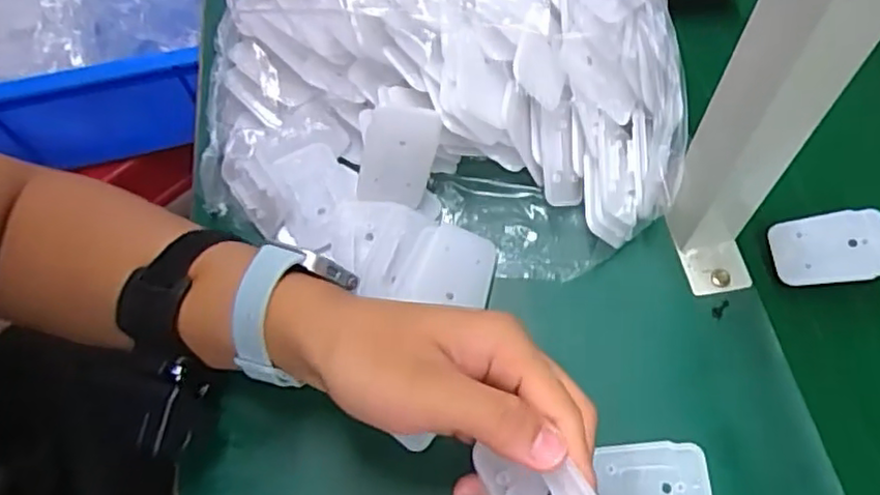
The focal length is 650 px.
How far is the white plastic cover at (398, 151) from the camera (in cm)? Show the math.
Opposite edges: (407, 107), (391, 203)
Physical span ≈ 6.1 cm
Span in pixels = √((407 − 391)² + (203 − 107)²) = 97 px
Distance = focal length × physical span / span in pixels = 650 × 6.1 / 97 = 40.9 cm
